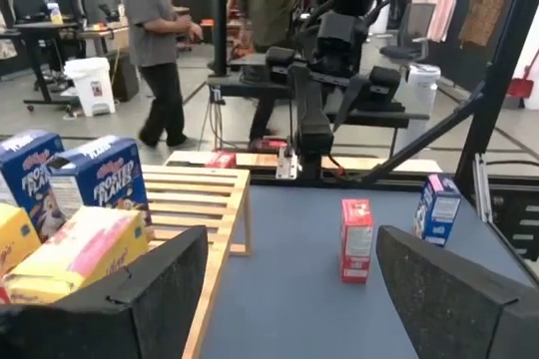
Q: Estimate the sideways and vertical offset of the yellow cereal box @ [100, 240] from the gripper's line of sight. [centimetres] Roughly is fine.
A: Left by 10 centimeters and down by 4 centimeters
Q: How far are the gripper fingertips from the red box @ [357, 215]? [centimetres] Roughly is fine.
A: 40 centimeters
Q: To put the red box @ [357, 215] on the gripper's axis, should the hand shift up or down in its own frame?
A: Down
